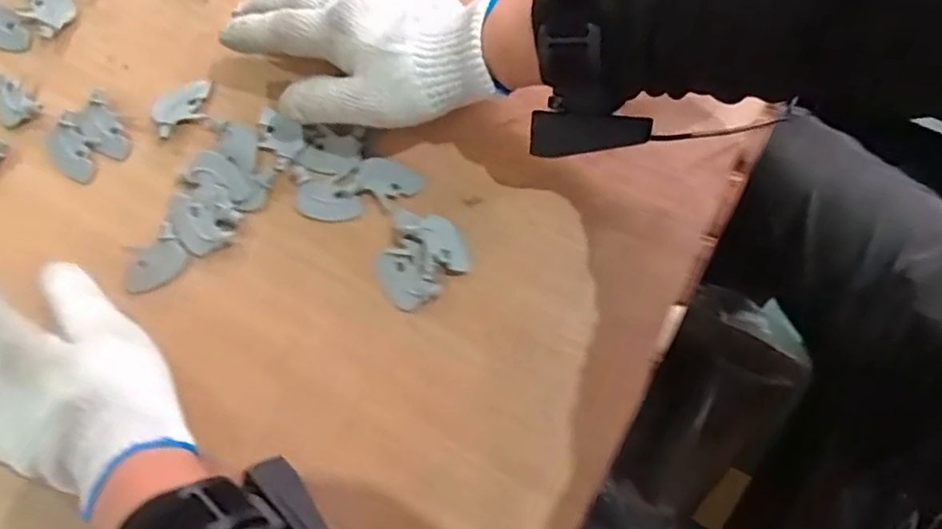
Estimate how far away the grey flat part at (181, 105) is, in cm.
41.9
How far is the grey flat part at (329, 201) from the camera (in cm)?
40.7
